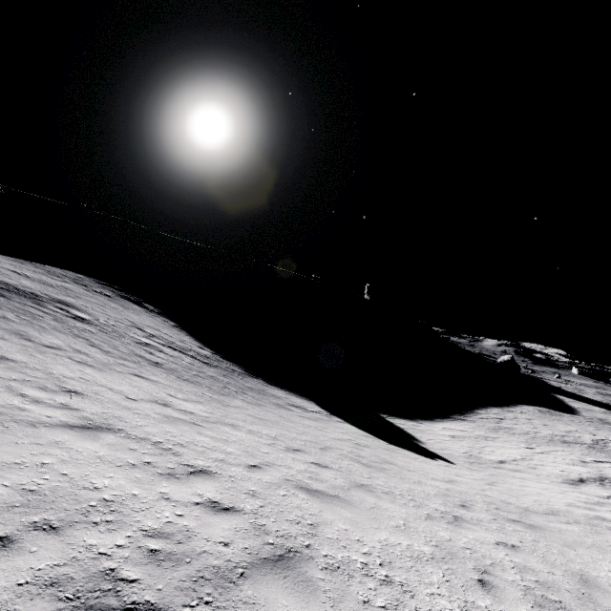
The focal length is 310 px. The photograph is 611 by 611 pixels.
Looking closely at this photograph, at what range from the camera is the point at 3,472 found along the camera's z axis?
3504 millimetres

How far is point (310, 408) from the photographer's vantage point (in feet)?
61.4

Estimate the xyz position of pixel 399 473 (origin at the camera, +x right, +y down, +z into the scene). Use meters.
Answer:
(3.04, 5.42, 9.88)

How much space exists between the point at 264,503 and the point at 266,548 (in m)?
1.12

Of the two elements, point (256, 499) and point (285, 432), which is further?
point (285, 432)

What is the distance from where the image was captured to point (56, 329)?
12.4 m

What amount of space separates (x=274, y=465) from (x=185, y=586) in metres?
4.07

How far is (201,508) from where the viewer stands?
4.09m

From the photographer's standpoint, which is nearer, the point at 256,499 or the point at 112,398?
the point at 256,499

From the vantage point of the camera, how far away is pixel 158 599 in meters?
2.58

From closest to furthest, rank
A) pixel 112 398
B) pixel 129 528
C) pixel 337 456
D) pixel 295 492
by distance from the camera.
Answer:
pixel 129 528, pixel 295 492, pixel 112 398, pixel 337 456

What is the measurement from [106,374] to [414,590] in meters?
9.51

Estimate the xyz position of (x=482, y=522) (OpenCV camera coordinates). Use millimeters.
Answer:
(4144, 5082, 7148)

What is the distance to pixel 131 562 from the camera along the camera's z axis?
9.36 ft

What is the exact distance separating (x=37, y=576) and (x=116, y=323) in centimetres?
1925

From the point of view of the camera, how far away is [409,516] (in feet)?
20.4

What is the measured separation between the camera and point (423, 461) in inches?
510

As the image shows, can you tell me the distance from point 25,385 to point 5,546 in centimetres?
512

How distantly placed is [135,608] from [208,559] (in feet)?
2.91

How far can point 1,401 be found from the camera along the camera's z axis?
5.38 meters

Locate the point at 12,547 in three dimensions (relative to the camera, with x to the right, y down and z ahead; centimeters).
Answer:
(-249, 206, 260)

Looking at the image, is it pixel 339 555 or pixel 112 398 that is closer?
pixel 339 555

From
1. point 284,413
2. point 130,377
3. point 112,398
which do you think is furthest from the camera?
point 284,413
